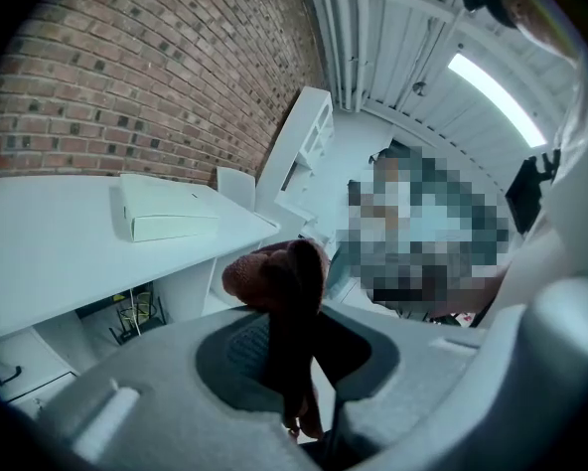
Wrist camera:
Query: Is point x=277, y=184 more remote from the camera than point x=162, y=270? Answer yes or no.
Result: yes
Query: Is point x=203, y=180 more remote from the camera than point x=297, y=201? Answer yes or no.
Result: no
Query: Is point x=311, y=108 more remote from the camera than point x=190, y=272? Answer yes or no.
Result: yes
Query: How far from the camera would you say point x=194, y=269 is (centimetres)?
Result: 51.2 cm
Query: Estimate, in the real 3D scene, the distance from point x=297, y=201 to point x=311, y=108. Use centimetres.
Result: 117.8 cm
